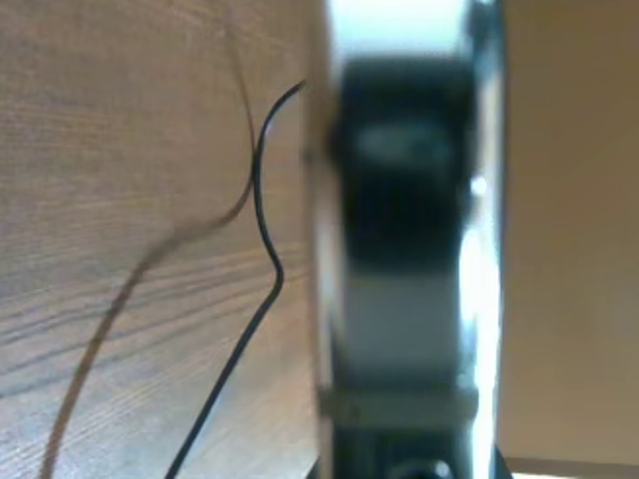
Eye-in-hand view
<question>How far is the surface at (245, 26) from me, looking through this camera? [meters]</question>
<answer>0.434 meters.</answer>
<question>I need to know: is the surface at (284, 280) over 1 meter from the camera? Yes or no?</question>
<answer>No.</answer>
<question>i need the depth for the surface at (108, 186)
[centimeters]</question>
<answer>30.5 centimeters.</answer>
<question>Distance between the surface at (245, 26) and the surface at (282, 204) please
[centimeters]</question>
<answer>12.6 centimeters.</answer>
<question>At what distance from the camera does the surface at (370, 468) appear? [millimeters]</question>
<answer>62 millimeters.</answer>
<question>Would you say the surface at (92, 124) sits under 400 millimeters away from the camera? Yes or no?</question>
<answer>Yes.</answer>
